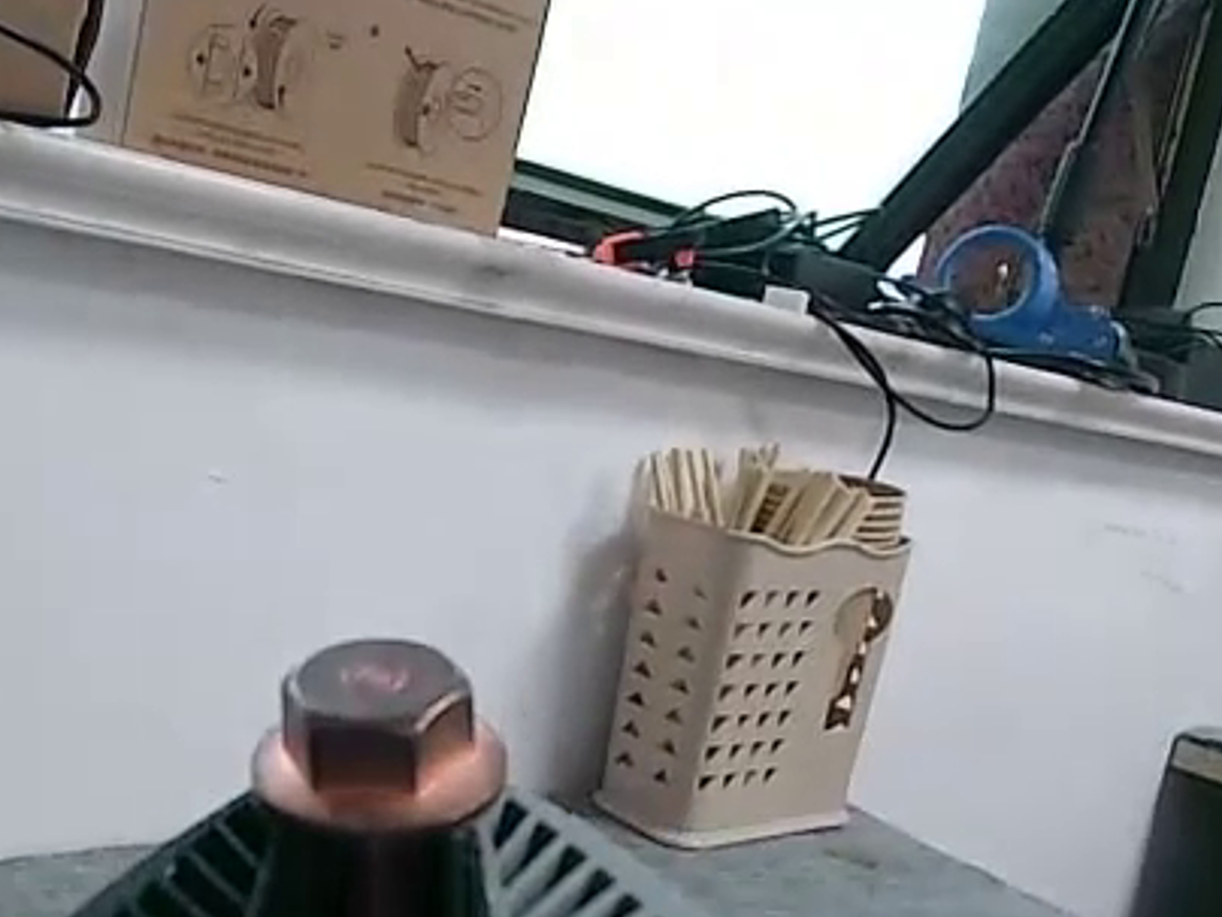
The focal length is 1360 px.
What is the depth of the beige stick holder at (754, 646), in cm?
68.7
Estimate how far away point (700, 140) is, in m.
1.10
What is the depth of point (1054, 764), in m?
0.96
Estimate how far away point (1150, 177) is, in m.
1.11
